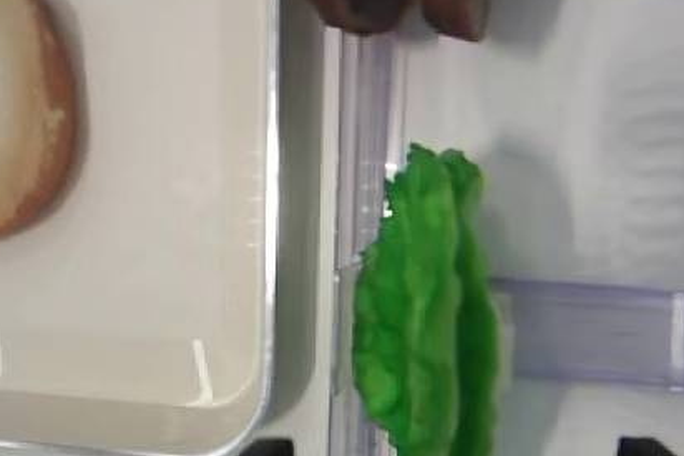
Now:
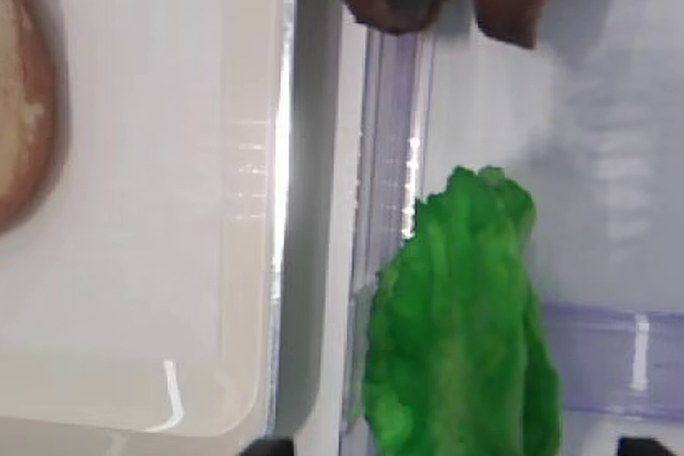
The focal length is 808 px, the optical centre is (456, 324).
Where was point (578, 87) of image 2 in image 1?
[538, 81]
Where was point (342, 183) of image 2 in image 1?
[330, 174]
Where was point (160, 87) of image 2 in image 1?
[166, 93]
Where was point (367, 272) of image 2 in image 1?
[354, 253]
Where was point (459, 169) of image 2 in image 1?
[415, 147]
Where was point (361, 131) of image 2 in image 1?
[345, 128]
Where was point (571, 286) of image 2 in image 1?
[539, 263]
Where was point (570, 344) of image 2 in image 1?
[540, 316]
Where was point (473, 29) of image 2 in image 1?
[443, 32]
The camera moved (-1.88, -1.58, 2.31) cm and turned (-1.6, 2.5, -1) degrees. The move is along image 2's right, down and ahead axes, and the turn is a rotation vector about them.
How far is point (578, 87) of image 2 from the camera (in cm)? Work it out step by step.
Same point in image 1: (538, 81)
Lens distortion: small
Without the rotation = (538, 81) rotated by (1.6, -2.5, 1) degrees = (508, 58)
Disparity in x = 508 - 578 = -70 px
Pixels from centre = 508 - 456 = 52 px
Depth = (focal length * move right - pixels from centre * move ahead) / disparity = (808 * (-1.88) - 52 * 2.31) / (-70) = (-1519.04 - 120.12) / (-70) = -1639.16 / (-70) = 23.4 cm
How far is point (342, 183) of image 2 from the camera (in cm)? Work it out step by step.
Same point in image 1: (330, 174)
Lens distortion: small
Without the rotation = (330, 174) rotated by (1.6, -2.5, 1) degrees = (296, 147)
Disparity in x = 296 - 342 = -46 px
Pixels from centre = 296 - 456 = -160 px
Depth = (focal length * move right - pixels from centre * move ahead) / disparity = (808 * (-1.88) - (-160) * 2.31) / (-46) = (-1519.04 - (-369.6)) / (-46) = -1149.44 / (-46) = 25.0 cm
